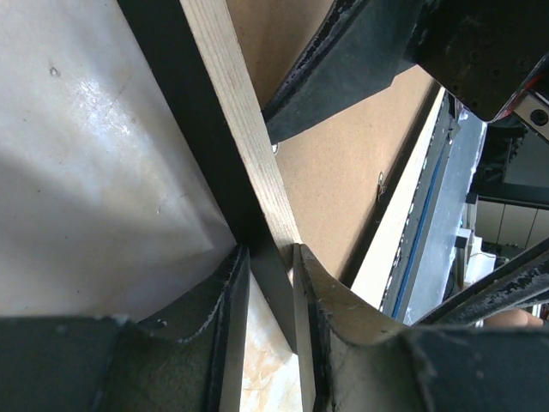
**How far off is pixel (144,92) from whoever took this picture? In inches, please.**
Close to 3.9in.

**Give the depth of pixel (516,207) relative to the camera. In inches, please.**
It's about 157.3in away.

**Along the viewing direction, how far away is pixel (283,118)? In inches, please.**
Maybe 5.0in.

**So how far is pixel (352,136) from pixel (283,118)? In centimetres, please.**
Best guess: 9.4cm.

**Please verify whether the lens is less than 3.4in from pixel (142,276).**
No.

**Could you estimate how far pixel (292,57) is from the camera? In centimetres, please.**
Pixel (292,57) sits about 14.6cm away.

